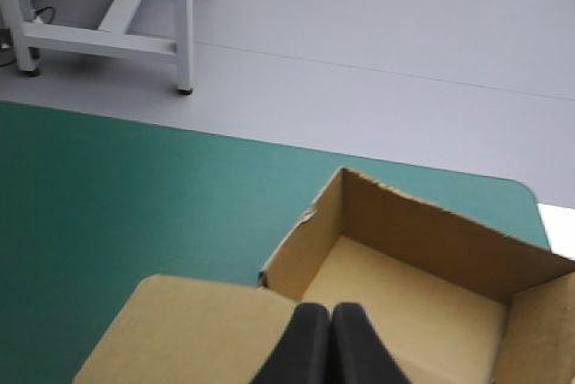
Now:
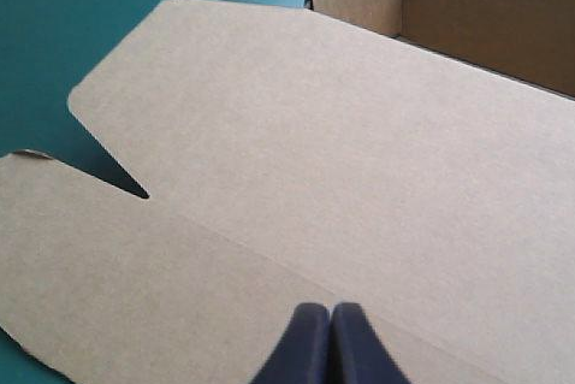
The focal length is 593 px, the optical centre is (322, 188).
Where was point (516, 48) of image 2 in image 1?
[439, 257]
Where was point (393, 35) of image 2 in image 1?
[339, 236]
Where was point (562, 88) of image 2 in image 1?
[478, 288]
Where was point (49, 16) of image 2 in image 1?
[42, 244]
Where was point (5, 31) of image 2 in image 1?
[5, 271]
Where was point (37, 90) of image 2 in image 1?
[39, 342]
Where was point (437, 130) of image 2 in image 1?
out of view
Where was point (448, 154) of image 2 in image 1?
out of view
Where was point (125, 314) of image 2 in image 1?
out of view
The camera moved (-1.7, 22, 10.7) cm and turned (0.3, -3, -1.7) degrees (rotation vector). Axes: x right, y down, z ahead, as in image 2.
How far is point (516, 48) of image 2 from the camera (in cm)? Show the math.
Same point in image 1: (439, 257)
Lens distortion: small
Corrected for the turn = (439, 257) rotated by (-0.3, 3, 1.7) degrees = (470, 265)
Disparity in y = 265 - 48 = 217 px
Pixels from centre = 265 - 188 = 77 px
Depth = (focal length · move down - pixels from centre · move ahead) / disparity = (593 · 22 - 77 · 10.7) / 217 = (13046 - 823.9) / 217 = 12222.1 / 217 = 56.3 cm
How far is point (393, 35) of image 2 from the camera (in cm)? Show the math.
Same point in image 1: (339, 236)
Lens distortion: small
Corrected for the turn = (339, 236) rotated by (-0.3, 3, 1.7) degrees = (369, 240)
Disparity in y = 240 - 35 = 205 px
Pixels from centre = 240 - 188 = 52 px
Depth = (focal length · move down - pixels from centre · move ahead) / disparity = (593 · 22 - 52 · 10.7) / 205 = (13046 - 556.4) / 205 = 12489.6 / 205 = 60.9 cm
